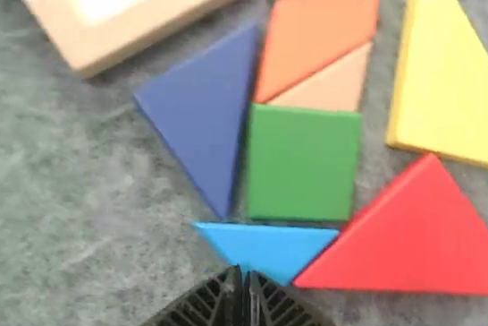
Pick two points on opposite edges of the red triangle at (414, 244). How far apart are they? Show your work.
Physical size ≈ 4.5 cm
Edge pixels: (413, 291), (418, 160)
Size in the image = sqrt((418 - 413)^2 + (291 - 160)^2) = 131 px
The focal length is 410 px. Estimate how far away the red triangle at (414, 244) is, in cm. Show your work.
Distance from the camera = focal length * physical size / size in the image = 410 * 4.5 / 131 = 14.1 cm
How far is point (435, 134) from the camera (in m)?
0.145
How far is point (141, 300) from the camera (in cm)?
12.8
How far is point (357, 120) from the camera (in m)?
0.132
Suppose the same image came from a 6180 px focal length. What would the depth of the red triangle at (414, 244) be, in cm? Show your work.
Distance from the camera = focal length * physical size / size in the image = 6180 * 4.5 / 131 = 212.3 cm
